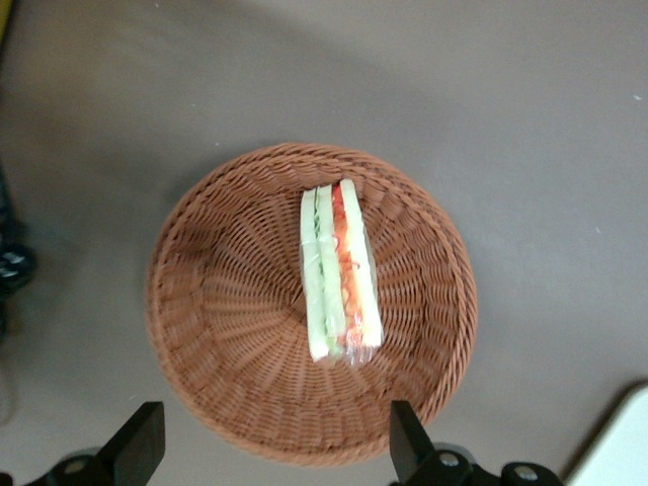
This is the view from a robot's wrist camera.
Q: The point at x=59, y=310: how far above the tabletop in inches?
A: ~0.0 inches
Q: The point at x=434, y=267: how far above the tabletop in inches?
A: ~1.2 inches
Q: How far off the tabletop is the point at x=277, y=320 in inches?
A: ~0.8 inches
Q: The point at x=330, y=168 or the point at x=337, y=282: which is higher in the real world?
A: the point at x=337, y=282
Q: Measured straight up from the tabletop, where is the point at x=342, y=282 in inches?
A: ~4.0 inches
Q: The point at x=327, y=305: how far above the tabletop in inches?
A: ~4.4 inches
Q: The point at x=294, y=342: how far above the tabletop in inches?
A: ~0.7 inches
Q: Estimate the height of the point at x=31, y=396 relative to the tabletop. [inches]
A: ~0.0 inches
